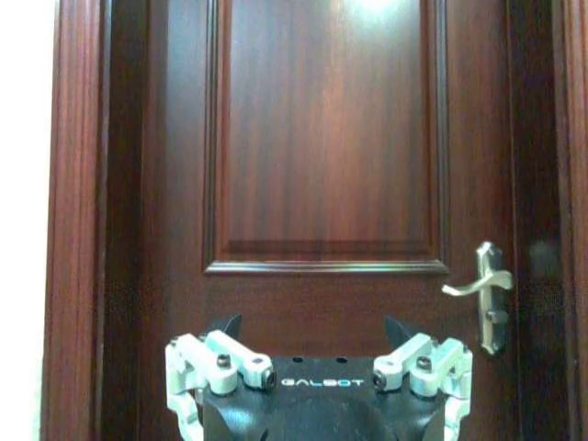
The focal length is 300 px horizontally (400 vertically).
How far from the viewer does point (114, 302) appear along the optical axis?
46.7cm

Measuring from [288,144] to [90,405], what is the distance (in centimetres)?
43.7

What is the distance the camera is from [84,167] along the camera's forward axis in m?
0.444

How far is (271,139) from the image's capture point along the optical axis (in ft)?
1.814

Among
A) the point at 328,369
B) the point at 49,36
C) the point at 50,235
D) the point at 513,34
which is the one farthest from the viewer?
the point at 513,34

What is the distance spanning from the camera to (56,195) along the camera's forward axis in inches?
17.48

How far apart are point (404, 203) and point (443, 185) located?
7.5cm

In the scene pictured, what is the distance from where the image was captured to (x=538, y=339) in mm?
479

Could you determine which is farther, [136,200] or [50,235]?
[136,200]

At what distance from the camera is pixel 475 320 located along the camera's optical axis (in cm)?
52.8

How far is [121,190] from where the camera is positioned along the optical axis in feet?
1.600

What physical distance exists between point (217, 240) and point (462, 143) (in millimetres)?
467

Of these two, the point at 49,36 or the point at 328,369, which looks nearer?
the point at 328,369

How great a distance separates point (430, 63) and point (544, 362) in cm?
42.2

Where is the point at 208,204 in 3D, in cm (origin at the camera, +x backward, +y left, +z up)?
(-54.7, 16.4, 2.6)

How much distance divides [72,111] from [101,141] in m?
0.053

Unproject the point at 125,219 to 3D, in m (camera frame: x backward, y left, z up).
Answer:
(-0.497, 0.288, 0.006)

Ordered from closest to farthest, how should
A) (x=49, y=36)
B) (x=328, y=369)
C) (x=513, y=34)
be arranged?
(x=328, y=369), (x=49, y=36), (x=513, y=34)

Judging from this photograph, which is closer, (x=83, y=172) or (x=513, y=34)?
(x=83, y=172)

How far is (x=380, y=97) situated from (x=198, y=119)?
33.9cm

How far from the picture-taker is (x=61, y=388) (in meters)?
0.431

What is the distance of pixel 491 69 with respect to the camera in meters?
0.550

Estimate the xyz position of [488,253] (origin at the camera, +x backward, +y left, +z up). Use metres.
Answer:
(-0.527, -0.337, -0.039)
